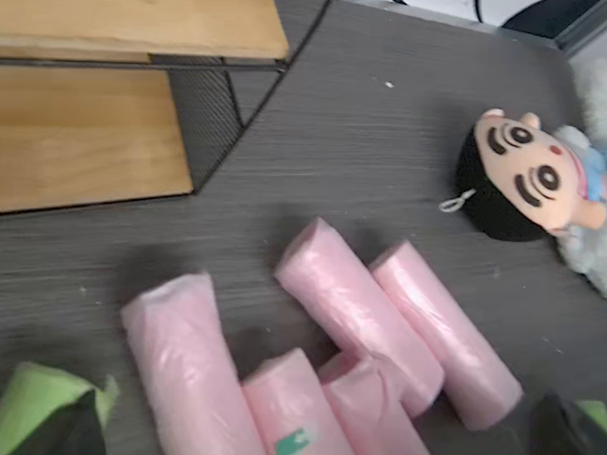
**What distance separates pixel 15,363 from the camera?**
about 33.2 centimetres

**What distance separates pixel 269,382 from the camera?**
about 35.5 centimetres

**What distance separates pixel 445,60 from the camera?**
about 66.5 centimetres

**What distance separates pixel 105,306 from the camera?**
about 36.7 centimetres

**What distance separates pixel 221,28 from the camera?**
about 27.5 centimetres

